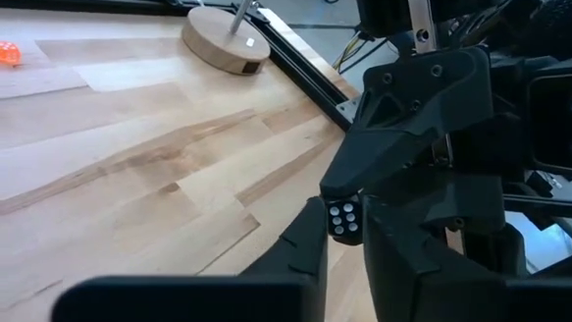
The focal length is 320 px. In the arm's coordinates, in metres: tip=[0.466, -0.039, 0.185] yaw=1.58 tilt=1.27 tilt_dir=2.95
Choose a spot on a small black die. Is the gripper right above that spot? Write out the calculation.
Small black die: at (343, 218)
Going straight down, the gripper lands at: (346, 208)
Error right in the picture ≈ -0.001 m
Error up in the picture ≈ -0.003 m
Picture right, in the arm's axes = (cos(yaw), sin(yaw)) = (cos(1.58), sin(1.58)) = (-0.009, 1.000)
Picture up, in the arm's axes = (-sin(yaw), cos(yaw)) = (-1.000, -0.009)
Move = error right * picture right + error up * picture up = -0.001 * (-0.009, 1.000) + (-0.003) * (-1.000, -0.009) = (0.003, -0.001) m
New position = tip + move = (0.466, -0.039) + (0.003, -0.001) = (0.469, -0.040) m
Distance to move = sqrt(0.003^2 + (-0.001)^2) = 0.003 m
Lined up (within 0.02 m)? 0.003 < 0.02, so yes
